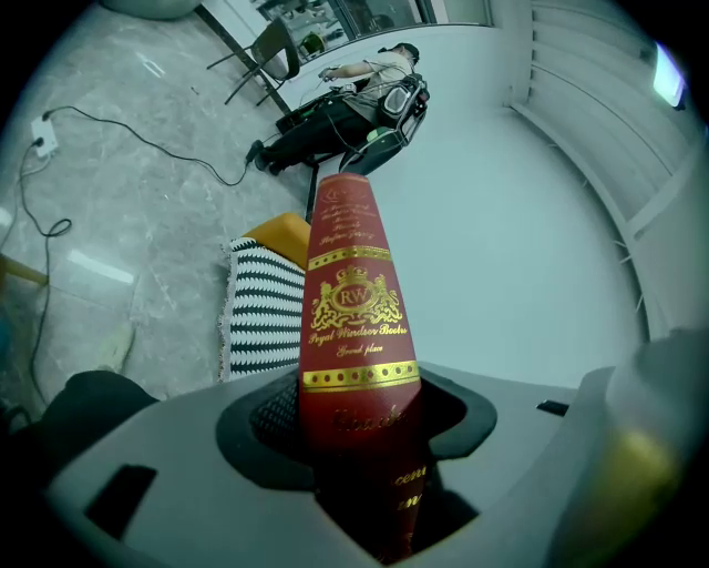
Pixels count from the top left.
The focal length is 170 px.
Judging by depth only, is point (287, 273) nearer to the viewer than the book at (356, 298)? no
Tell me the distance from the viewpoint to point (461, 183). 103.1 centimetres
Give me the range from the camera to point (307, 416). 7.3 centimetres
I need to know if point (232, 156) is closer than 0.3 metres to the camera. no
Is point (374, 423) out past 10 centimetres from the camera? no
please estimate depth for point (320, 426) 6.9 centimetres
